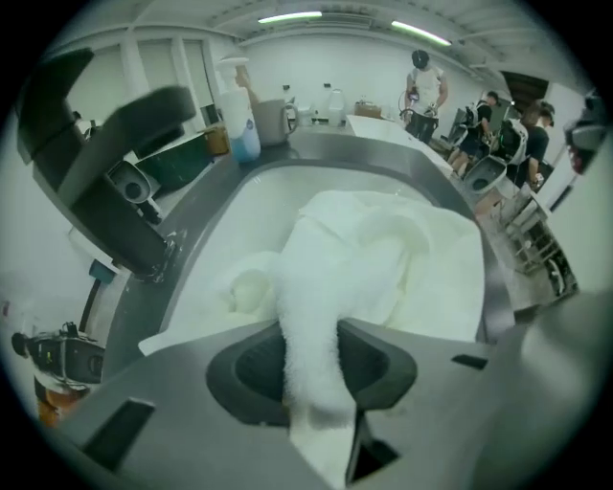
The white sink @ (x=226, y=240) — depth? Answer in metres. Reply in plain English.
=> The camera is 0.150 metres from the white sink @ (x=226, y=240).
Depth ordering question: pixel (x=291, y=169) in front of pixel (x=214, y=199) relative to the camera?
=> no
How far away does pixel (x=242, y=154) sit from the point where this was shot? Answer in metres. Reply in plain English.
=> It's roughly 0.220 metres from the lens.
How much more distant from the viewpoint is pixel (x=374, y=151) than pixel (x=298, y=176)? Answer in metres. Reply in plain English.
=> Looks like 0.047 metres.
how far pixel (x=242, y=154) from the white sink @ (x=226, y=240)
Answer in metres. Reply in plain English.
=> My estimate is 0.176 metres.
Looking at this photo, what's the depth of pixel (x=435, y=202)? Answer in metres. Reply in plain English.
=> That's 0.183 metres.
What depth does the camera see pixel (x=276, y=164) at? Answer in metres. Reply in plain English.
=> About 0.232 metres.
